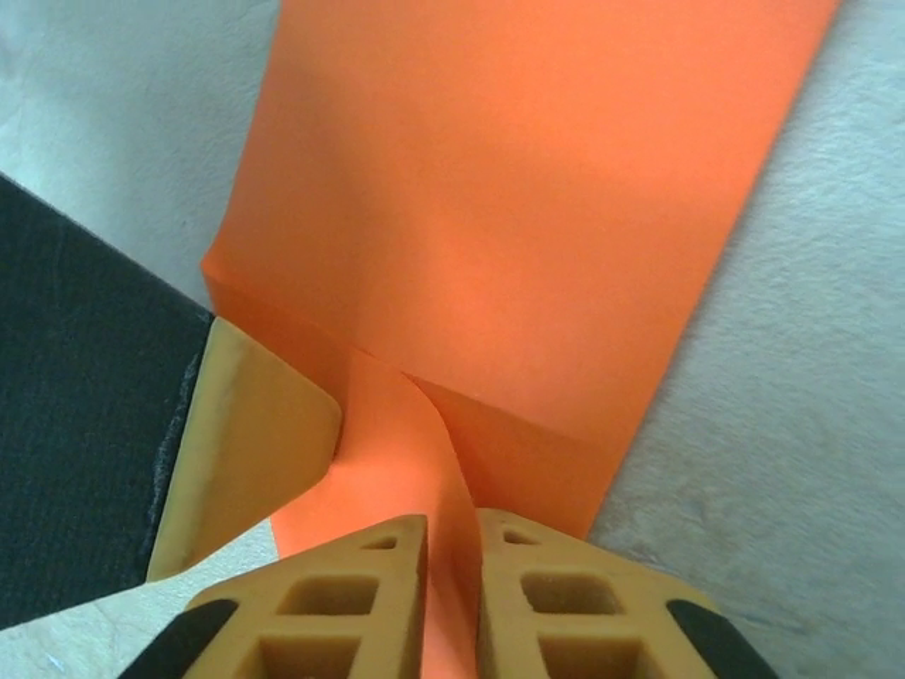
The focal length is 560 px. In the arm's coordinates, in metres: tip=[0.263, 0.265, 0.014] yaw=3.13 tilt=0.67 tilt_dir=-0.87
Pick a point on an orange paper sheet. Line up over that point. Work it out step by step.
Orange paper sheet: pixel (488, 201)
Going straight down, the gripper lands at: (453, 537)
Offset right in the picture ≈ 0.006 m
Offset up in the picture ≈ 0.056 m
Picture right, in the arm's axes = (cos(yaw), sin(yaw)) = (cos(3.13), sin(3.13)) = (-1.000, 0.012)
Picture up, in the arm's axes = (-sin(yaw), cos(yaw)) = (-0.012, -1.000)
Move = offset right · picture right + offset up · picture up = 0.006 · (-1.000, 0.012) + 0.056 · (-0.012, -1.000) = (-0.007, -0.056) m
Target = tip + move = (0.263, 0.265) + (-0.007, -0.056) = (0.256, 0.209) m
Distance to move = √((-0.007)² + (-0.056)²) = 0.056 m
Lined up to begin with (within 0.02 m)? 0.056 ≥ 0.02, so no
